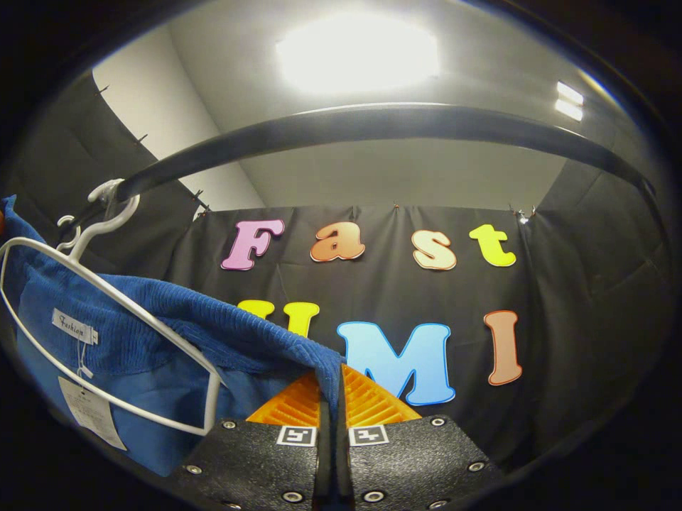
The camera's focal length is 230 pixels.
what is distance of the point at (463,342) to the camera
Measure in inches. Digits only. 23.5
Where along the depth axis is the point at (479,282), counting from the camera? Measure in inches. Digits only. 29.5
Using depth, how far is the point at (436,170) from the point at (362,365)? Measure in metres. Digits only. 2.182
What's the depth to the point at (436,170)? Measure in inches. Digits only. 80.3
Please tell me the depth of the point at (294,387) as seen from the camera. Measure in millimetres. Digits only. 103
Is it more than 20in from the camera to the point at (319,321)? Yes.
